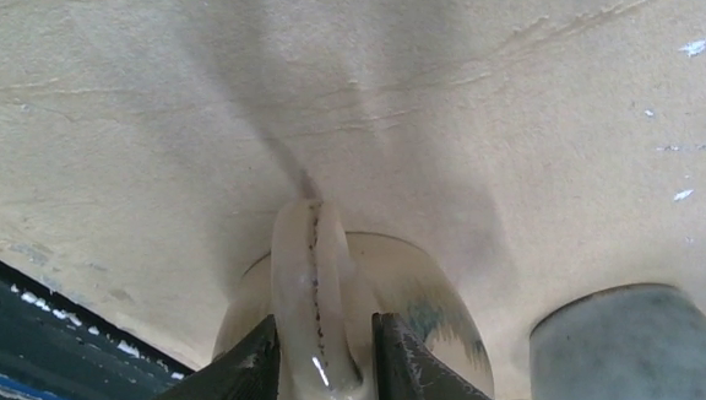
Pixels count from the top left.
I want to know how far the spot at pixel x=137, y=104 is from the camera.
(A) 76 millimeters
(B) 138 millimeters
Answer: B
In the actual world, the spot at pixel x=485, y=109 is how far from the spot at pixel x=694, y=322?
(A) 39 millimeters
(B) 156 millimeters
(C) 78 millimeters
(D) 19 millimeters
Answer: B
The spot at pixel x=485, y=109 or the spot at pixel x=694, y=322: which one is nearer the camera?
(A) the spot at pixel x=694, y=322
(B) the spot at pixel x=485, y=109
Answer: B
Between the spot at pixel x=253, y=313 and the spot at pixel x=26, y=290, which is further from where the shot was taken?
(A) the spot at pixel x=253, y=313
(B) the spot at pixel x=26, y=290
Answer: B
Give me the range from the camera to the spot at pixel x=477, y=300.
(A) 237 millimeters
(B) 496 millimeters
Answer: A
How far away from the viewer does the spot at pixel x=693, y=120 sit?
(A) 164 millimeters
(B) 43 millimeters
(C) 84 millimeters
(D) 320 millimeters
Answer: A
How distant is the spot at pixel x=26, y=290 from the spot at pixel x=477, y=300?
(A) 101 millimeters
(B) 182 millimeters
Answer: B
